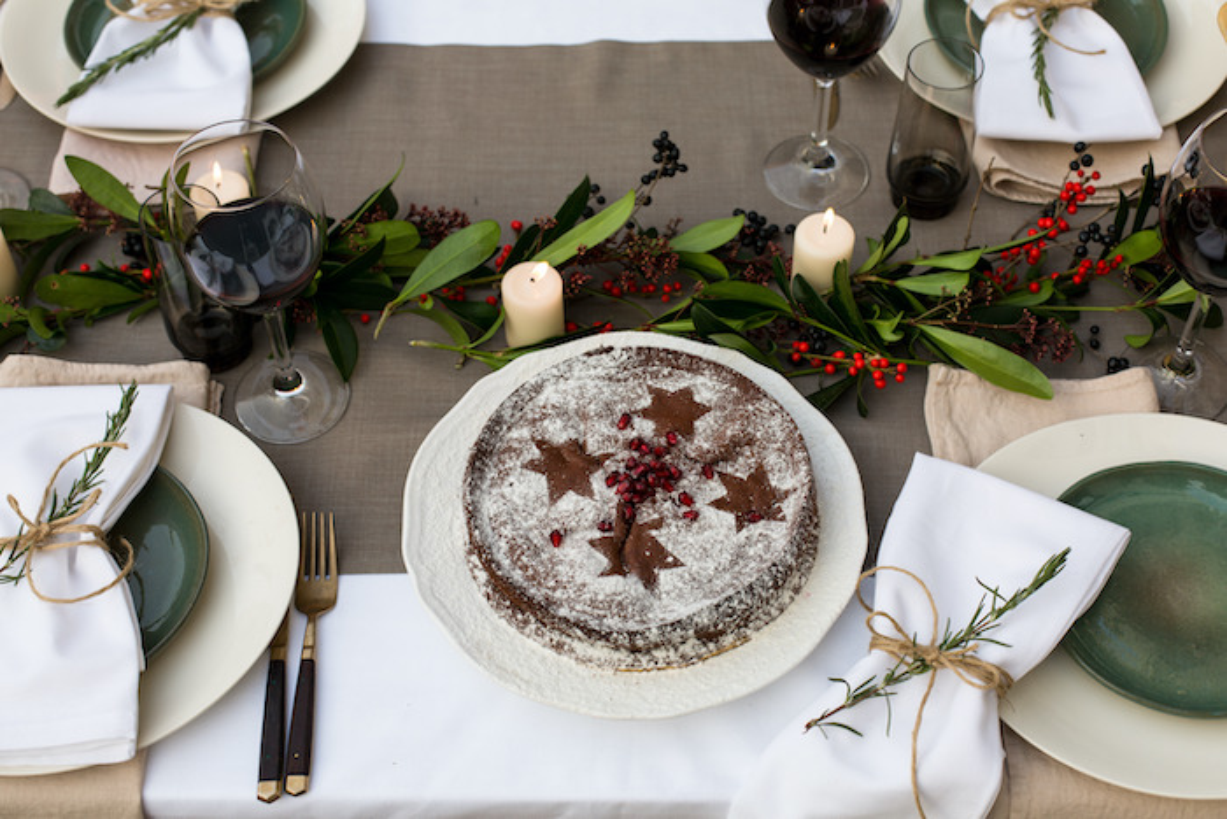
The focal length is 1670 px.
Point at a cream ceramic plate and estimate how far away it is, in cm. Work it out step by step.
Position in the image: (602, 684)
Endpoints: (402, 544), (858, 576)
Span in pixels = sqrt((858 - 402)**2 + (576 - 544)**2) = 457 px
True span ~ 28.8 cm
Depth = focal length * true span / span in pixels = 1670 * 28.8 / 457 = 105.2 cm
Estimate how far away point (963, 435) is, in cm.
116.8
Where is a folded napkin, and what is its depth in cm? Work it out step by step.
Position in the image: (1019, 414)
Endpoints: (924, 421), (1154, 390)
Span in pixels = sqrt((1154 - 924)**2 + (421 - 390)**2) = 232 px
True span ~ 16.4 cm
Depth = focal length * true span / span in pixels = 1670 * 16.4 / 232 = 118.1 cm
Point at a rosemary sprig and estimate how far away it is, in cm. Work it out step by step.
Position in the image: (949, 640)
Endpoints: (805, 728), (1068, 553)
Span in pixels = sqrt((1068 - 805)**2 + (728 - 553)**2) = 316 px
True span ~ 19.1 cm
Depth = focal length * true span / span in pixels = 1670 * 19.1 / 316 = 100.9 cm
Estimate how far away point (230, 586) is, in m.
1.069
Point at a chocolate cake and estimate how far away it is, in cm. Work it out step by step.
Position in the image: (638, 509)
Endpoints: (463, 498), (817, 512)
Span in pixels = sqrt((817 - 463)**2 + (512 - 498)**2) = 354 px
True span ~ 22.4 cm
Depth = focal length * true span / span in pixels = 1670 * 22.4 / 354 = 105.7 cm
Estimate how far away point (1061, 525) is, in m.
1.048
